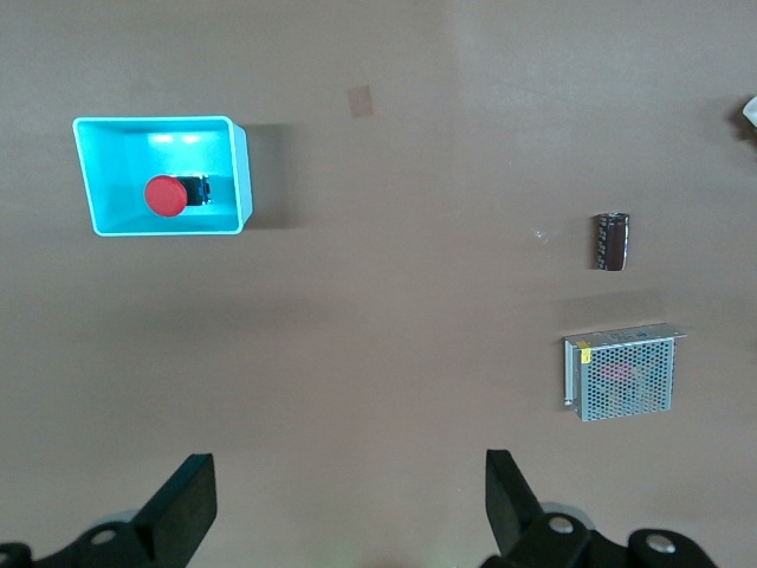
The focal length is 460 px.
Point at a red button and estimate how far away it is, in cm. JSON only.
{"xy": [167, 198], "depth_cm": 42.0}
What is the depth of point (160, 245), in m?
0.515
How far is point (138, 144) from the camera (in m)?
0.480
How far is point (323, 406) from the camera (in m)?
0.582
